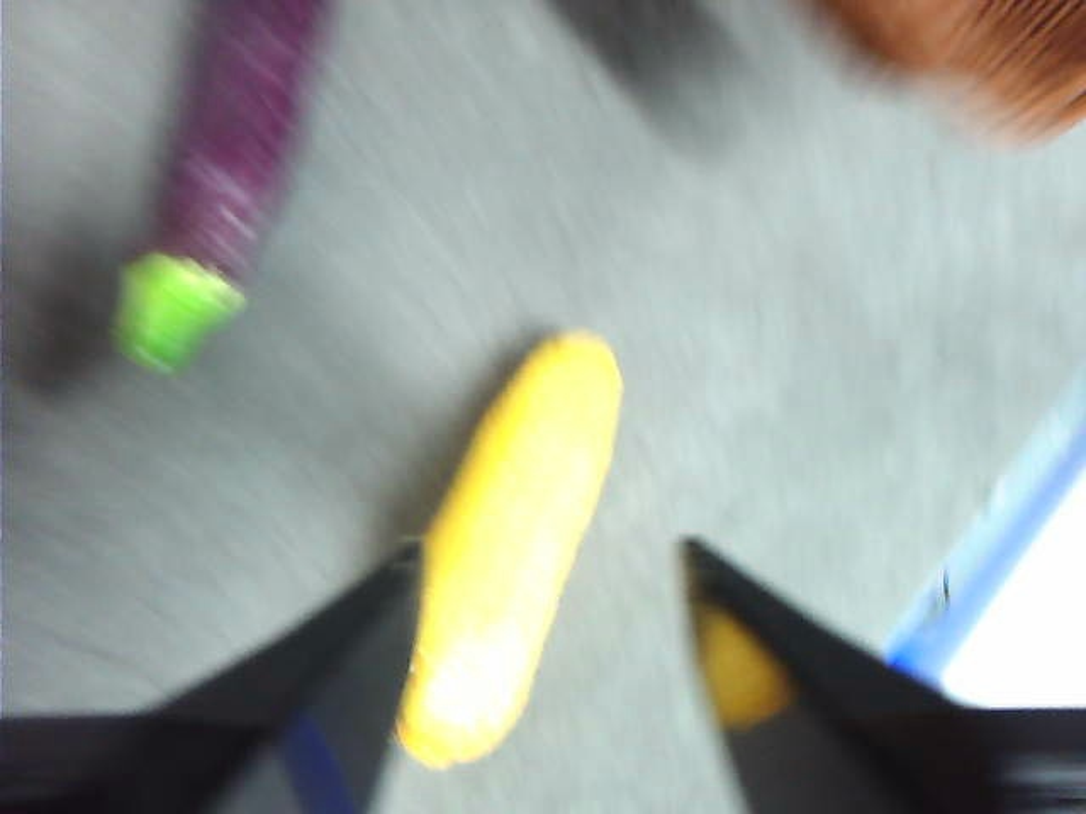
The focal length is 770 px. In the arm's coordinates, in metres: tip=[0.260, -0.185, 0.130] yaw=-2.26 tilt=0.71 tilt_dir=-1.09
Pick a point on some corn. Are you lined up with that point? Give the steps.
Corn: pixel (511, 543)
Where the gripper would land if it went straight down: (462, 590)
Gap right in the picture: about 0.014 m
Gap up in the picture: about 0.013 m
Picture right, in the arm's axes = (cos(yaw), sin(yaw)) = (cos(-2.26), sin(-2.26)) = (-0.636, -0.772)
Picture up, in the arm's axes = (-sin(yaw), cos(yaw)) = (0.772, -0.636)
Move = gap right * picture right + gap up * picture up = 0.014 * (-0.636, -0.772) + 0.013 * (0.772, -0.636) = (0.001, -0.019) m
Goal = tip + move = (0.260, -0.185) + (0.001, -0.019) = (0.261, -0.204) m
Length of the move = sqrt(0.001^2 + (-0.019)^2) = 0.019 m
Lined up (within 0.02 m)? 0.019 < 0.02, so yes
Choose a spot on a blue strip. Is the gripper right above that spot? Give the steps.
Blue strip: pixel (1002, 511)
Where the gripper would land if it went straight down: (462, 590)
Gap right in the picture: about 0.241 m
Gap up in the picture: about 0.038 m
Picture right, in the arm's axes = (cos(yaw), sin(yaw)) = (cos(-2.26), sin(-2.26)) = (-0.636, -0.772)
Picture up, in the arm's axes = (-sin(yaw), cos(yaw)) = (0.772, -0.636)
Move = gap right * picture right + gap up * picture up = 0.241 * (-0.636, -0.772) + 0.038 * (0.772, -0.636) = (-0.124, -0.210) m
Goal = tip + move = (0.260, -0.185) + (-0.124, -0.210) = (0.136, -0.395) m
Length of the move = sqrt((-0.124)^2 + (-0.210)^2) = 0.244 m
Lined up (within 0.02 m)? 0.244 >= 0.02, so no
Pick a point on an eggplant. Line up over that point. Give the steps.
Eggplant: pixel (240, 153)
Where the gripper would land if it went straight down: (462, 590)
Gap right in the picture: about -0.067 m
Gap up in the picture: about 0.124 m
Picture right, in the arm's axes = (cos(yaw), sin(yaw)) = (cos(-2.26), sin(-2.26)) = (-0.636, -0.772)
Picture up, in the arm's axes = (-sin(yaw), cos(yaw)) = (0.772, -0.636)
Move = gap right * picture right + gap up * picture up = -0.067 * (-0.636, -0.772) + 0.124 * (0.772, -0.636) = (0.138, -0.027) m
Goal = tip + move = (0.260, -0.185) + (0.138, -0.027) = (0.398, -0.212) m
Length of the move = sqrt(0.138^2 + (-0.027)^2) = 0.141 m
Already lined up (within 0.02 m)? 0.141 >= 0.02, so no
